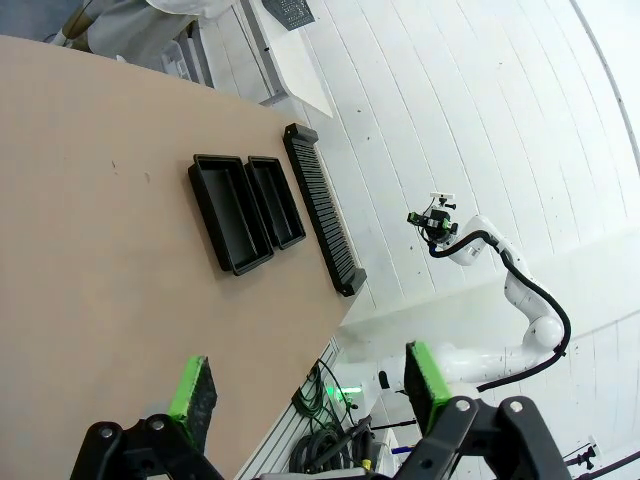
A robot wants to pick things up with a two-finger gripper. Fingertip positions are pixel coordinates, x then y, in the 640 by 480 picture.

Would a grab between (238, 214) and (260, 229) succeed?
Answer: Yes

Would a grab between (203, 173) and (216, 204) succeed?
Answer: No

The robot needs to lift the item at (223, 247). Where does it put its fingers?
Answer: [[200, 150], [210, 180]]

